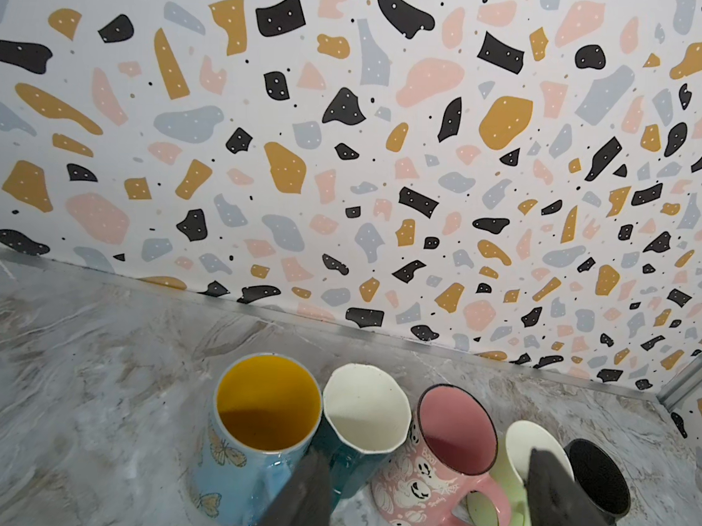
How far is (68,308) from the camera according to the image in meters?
0.499

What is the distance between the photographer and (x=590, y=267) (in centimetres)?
58.7

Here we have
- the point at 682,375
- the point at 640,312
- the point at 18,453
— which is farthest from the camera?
the point at 682,375

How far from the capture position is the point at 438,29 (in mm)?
397

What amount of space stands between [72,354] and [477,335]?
1.671 feet

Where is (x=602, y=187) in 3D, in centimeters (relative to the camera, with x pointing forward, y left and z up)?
(50.7, -33.9, 9.3)

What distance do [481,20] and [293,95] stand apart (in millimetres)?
202

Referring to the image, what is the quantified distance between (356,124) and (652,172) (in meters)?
0.399

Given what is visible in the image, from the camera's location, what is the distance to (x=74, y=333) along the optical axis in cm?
48.1

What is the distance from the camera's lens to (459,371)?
620 millimetres

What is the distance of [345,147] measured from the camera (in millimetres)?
473

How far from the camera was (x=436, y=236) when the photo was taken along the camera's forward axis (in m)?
0.549

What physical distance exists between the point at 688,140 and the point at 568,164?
0.539ft

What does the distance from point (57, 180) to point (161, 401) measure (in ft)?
0.780

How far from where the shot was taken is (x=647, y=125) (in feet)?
1.491

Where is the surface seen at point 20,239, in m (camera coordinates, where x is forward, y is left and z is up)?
(0.537, 0.349, 0.027)

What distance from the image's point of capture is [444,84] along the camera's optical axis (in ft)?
1.407

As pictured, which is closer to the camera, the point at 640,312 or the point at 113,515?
the point at 113,515

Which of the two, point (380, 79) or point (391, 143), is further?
point (391, 143)

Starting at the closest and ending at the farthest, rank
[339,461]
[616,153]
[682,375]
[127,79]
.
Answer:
1. [339,461]
2. [127,79]
3. [616,153]
4. [682,375]

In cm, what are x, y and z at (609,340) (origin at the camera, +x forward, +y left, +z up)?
(68.6, -46.4, -13.1)

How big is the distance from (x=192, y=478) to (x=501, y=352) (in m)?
0.492

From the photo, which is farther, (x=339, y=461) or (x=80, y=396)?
(x=80, y=396)
